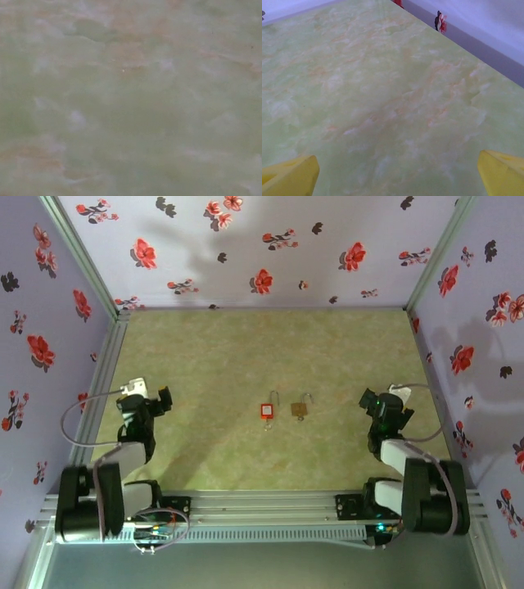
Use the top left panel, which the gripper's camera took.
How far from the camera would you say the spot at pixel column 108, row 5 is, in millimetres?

325

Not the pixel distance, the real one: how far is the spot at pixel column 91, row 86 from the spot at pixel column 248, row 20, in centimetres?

16.6

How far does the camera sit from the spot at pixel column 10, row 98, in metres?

0.233

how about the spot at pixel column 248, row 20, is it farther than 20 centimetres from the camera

yes

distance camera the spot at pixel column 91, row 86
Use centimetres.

25.1

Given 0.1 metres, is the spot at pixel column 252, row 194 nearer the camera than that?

no

